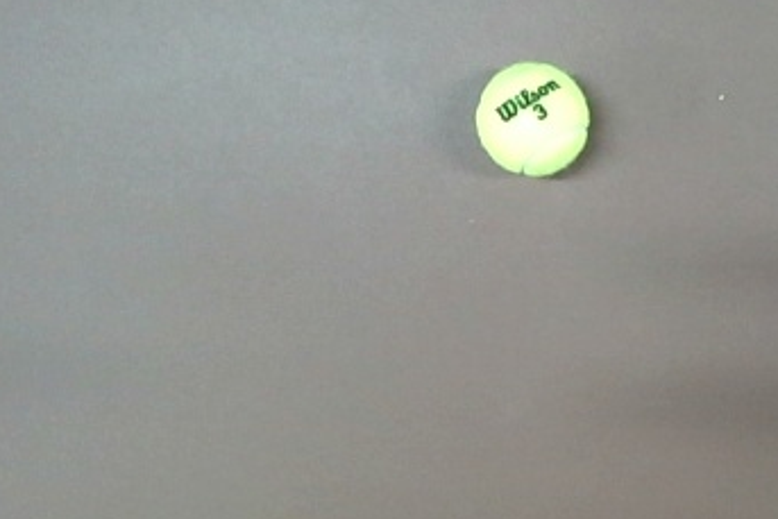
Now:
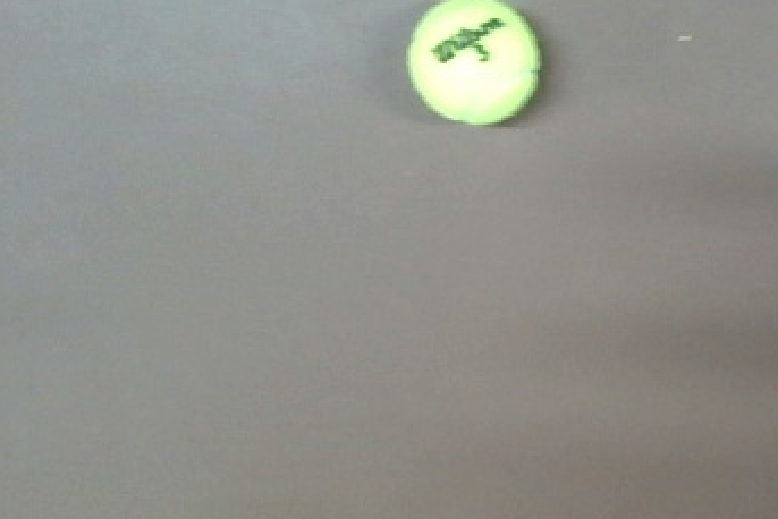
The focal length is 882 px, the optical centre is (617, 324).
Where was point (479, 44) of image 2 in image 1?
[539, 103]
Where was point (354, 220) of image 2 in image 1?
[422, 265]
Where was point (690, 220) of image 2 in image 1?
[729, 263]
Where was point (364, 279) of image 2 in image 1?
[429, 319]
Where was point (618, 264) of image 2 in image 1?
[662, 304]
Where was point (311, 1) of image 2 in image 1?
[389, 69]
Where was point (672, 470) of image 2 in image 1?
[714, 500]
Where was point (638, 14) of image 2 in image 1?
[680, 77]
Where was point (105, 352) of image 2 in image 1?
[194, 385]
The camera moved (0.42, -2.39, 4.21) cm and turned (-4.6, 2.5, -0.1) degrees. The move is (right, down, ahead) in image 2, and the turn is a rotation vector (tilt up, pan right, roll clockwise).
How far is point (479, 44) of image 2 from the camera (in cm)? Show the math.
Same point in image 1: (539, 103)
Lens distortion: small
Without the rotation = (539, 103) rotated by (4.6, -2.5, 0.1) degrees = (498, 25)
Shift in x = 498 - 479 = 19 px
Pixels from centre = 498 - 617 = -119 px
Depth = (focal length × move right - pixels from centre × move ahead) / shift = (882 × 0.42 - (-119) × 4.21) / 19 = (370.44 - (-500.99)) / 19 = 871.43 / 19 = 45.9 cm
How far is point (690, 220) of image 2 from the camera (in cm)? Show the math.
Same point in image 1: (729, 263)
Lens distortion: small
Without the rotation = (729, 263) rotated by (4.6, -2.5, 0.1) degrees = (691, 192)
Shift in y = 192 - 220 = -28 px
Pixels from centre = 192 - 324 = -132 px
Depth = (focal length × move down - pixels from centre × move ahead) / shift = (882 × (-2.39) - (-132) × 4.21) / (-28) = (-2107.98 - (-555.72)) / (-28) = -1552.26 / (-28) = 55.4 cm
